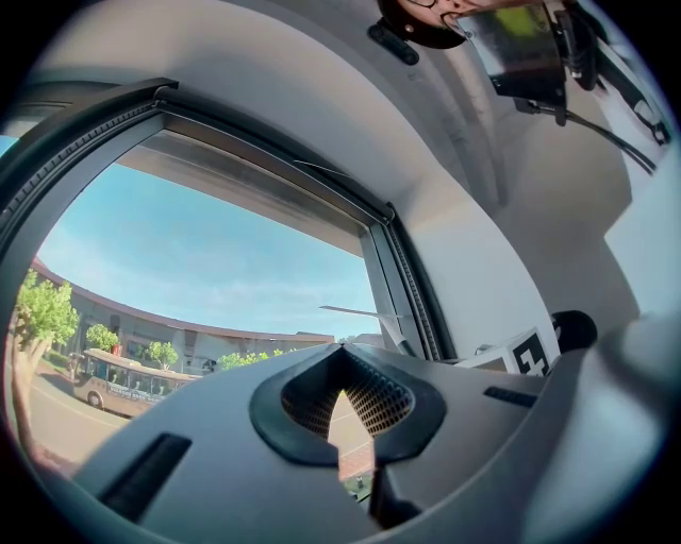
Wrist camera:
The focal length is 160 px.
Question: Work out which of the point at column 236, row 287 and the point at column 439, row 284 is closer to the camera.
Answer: point at column 236, row 287

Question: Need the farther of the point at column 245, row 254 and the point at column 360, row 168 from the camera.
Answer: point at column 360, row 168

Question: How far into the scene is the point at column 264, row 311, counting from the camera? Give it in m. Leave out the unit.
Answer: 0.342

